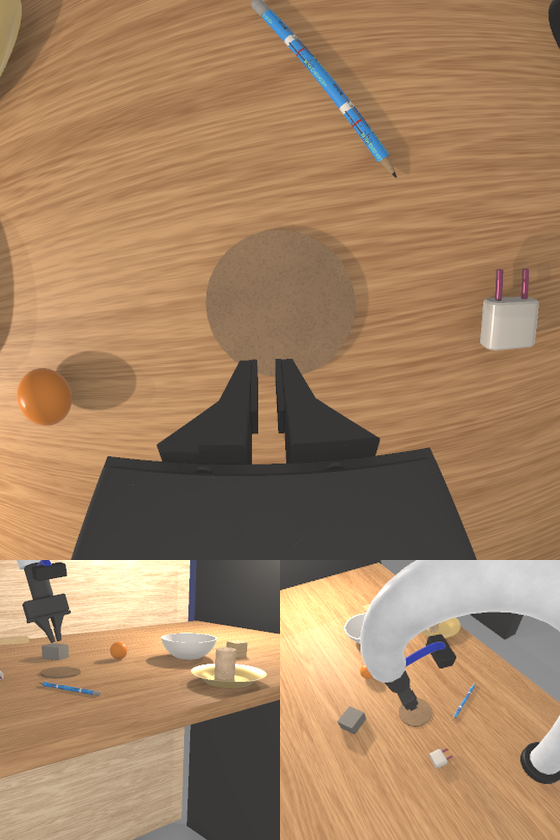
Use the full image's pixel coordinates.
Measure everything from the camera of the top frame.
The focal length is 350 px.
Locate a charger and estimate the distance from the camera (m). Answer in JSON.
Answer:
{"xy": [509, 318], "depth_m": 0.170}

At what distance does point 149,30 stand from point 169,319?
7.75 inches

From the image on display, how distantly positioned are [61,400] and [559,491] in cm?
40.0

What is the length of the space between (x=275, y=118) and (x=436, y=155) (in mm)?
95

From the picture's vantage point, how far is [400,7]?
170mm

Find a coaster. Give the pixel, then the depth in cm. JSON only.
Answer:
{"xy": [280, 301], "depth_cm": 19.7}

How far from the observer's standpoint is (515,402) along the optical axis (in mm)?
193

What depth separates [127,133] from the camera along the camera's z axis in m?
0.199

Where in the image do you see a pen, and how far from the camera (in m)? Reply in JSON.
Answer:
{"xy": [327, 84], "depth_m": 0.176}

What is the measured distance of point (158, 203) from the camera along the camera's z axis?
202 mm

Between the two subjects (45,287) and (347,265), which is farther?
(45,287)

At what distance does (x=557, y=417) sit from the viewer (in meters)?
0.190

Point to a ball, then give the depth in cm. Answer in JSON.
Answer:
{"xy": [44, 396], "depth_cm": 19.1}

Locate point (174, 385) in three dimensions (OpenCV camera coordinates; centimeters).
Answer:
(-6.9, 6.8, 21.6)

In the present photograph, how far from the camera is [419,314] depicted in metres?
0.194

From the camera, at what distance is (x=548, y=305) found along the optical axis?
0.601 ft

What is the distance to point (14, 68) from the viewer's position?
202 millimetres

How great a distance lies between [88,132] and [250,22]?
0.424 feet

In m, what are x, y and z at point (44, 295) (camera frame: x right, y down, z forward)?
(-0.172, 0.011, 0.220)
